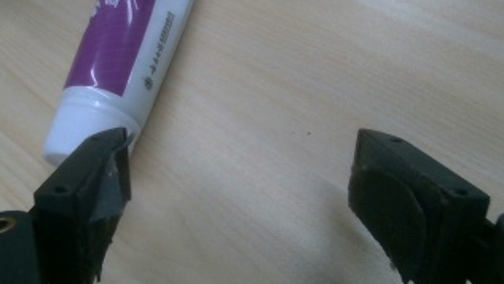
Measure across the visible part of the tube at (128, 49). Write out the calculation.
True size ≈ 3.2 cm
Edges: (84, 32), (167, 64)
Apparent size = √((167 − 84)² + (64 − 32)²) = 89 px
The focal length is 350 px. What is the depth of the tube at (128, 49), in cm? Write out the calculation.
Distance from the camera = focal length × true size / apparent size = 350 × 3.2 / 89 = 12.6 cm
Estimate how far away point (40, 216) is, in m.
0.062
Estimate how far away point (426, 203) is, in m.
0.067
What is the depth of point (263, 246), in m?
0.112
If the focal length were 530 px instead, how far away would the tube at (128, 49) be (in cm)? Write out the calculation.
Distance from the camera = focal length × true size / apparent size = 530 × 3.2 / 89 = 19.1 cm
